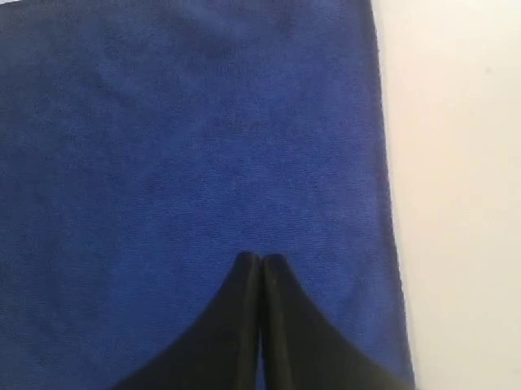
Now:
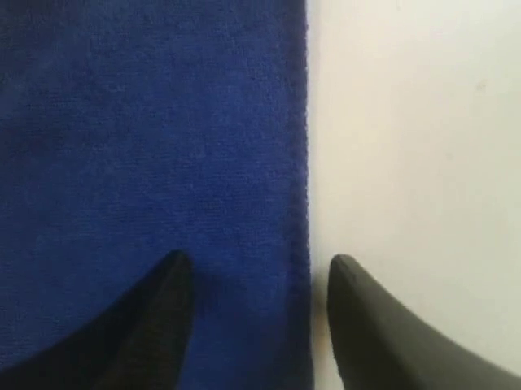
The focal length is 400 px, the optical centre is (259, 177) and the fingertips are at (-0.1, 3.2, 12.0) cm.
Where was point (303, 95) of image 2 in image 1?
[377, 90]
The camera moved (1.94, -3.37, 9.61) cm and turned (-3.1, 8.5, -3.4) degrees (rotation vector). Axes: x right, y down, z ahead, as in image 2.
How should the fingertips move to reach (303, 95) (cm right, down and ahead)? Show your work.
In image 1: (377, 90)
Lens distortion: small, but the point shifts too little to triangulate reliably
Estimated depth ≈ 12.6 cm
Right of the camera = (x - centre x) × depth / focal length = (303 - 259) × 12.6 / 400 = 1.4 cm
Down from the camera = (y - centre y) × depth / focal length = (95 - 177) × 12.6 / 400 = -2.6 cm
Offset = (right, down, depth) - fingertips = (1.4, -2.6, 12.6) - (-0.1, 3.2, 12.0) = (1.5, -5.8, 0.6) cm
Between the fingers? no
